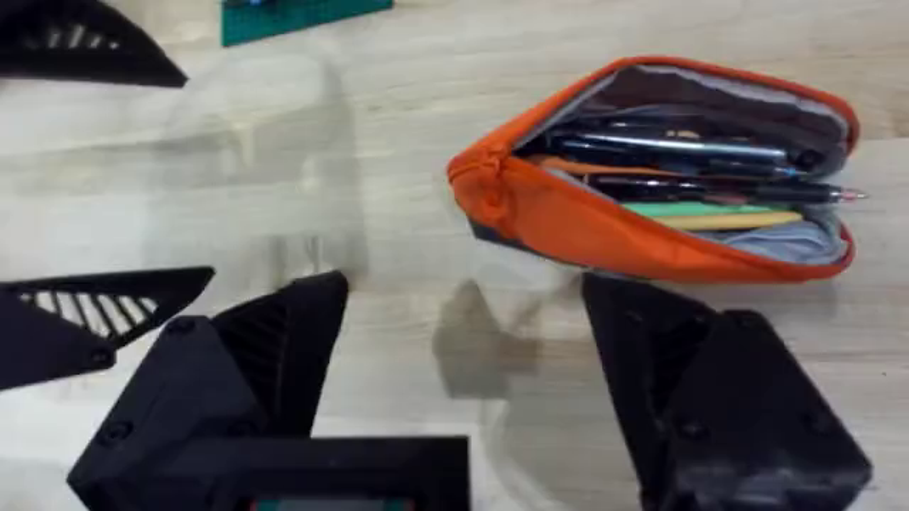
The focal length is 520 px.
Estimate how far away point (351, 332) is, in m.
0.390
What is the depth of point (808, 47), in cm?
34.0
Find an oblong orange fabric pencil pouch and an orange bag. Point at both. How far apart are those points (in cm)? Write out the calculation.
Oblong orange fabric pencil pouch: pixel (679, 111), depth ≈ 31.3 cm
Orange bag: pixel (544, 215), depth ≈ 29.5 cm
Difference in the image plane ≈ 10.6 cm
Depth difference = 31.3 - 29.5 = 1.8 cm
Total distance = √(difference in the image plane² + depth difference²) = √(10.6² + 1.8²) = 10.8 cm
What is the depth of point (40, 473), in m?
0.436
